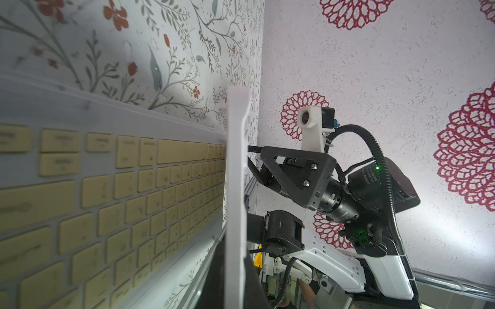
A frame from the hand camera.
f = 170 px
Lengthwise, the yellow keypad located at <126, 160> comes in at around 1.9 centimeters.
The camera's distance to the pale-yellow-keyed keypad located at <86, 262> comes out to 9.3 centimeters.
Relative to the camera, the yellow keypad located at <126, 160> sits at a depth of 11.1 centimeters.
